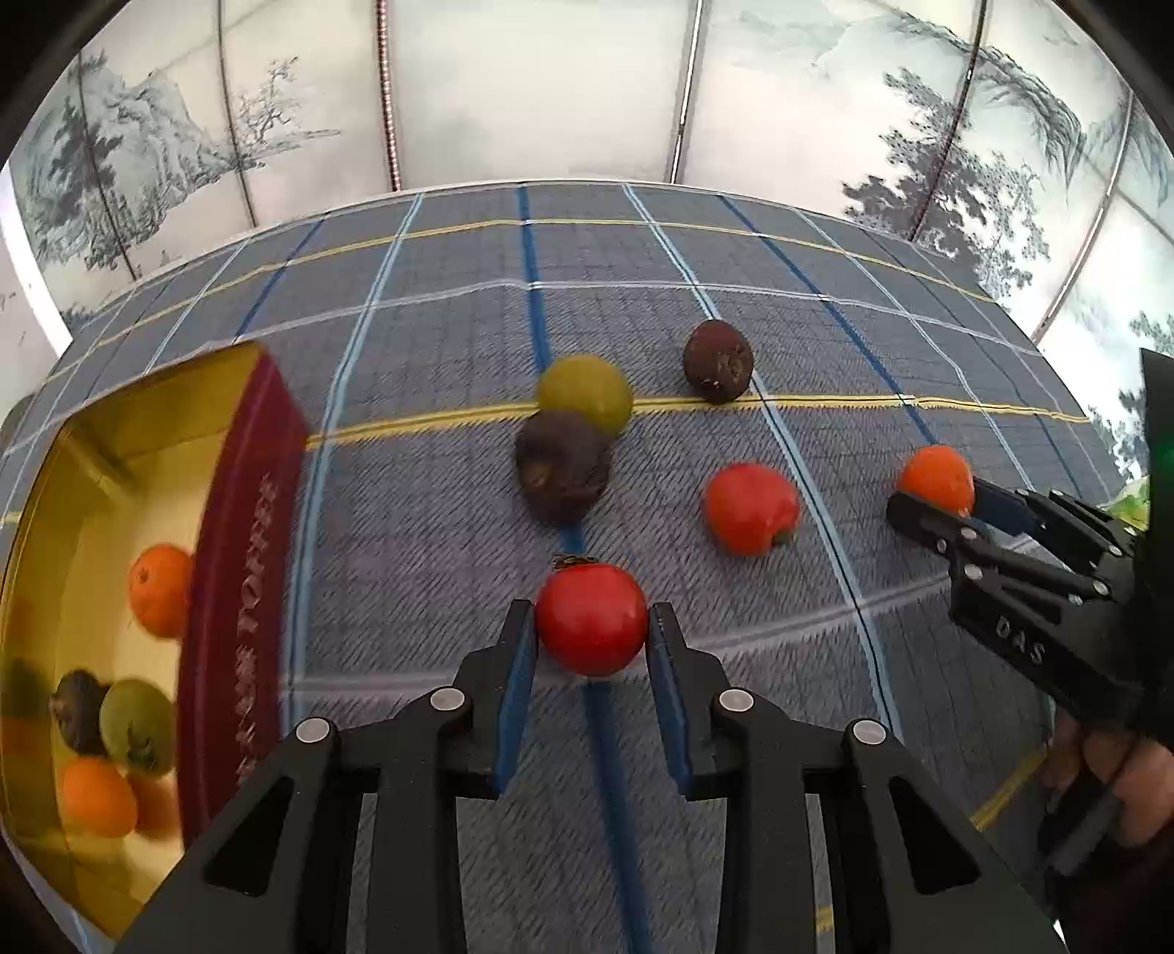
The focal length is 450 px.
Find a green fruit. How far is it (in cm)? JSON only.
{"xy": [585, 391], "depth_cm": 15.6}
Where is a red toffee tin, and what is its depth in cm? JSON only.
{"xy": [235, 558], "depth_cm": 10.8}
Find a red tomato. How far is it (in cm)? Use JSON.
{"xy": [591, 617], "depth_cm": 10.7}
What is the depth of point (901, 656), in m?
0.135
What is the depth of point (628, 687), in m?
0.128
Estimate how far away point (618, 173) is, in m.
0.643
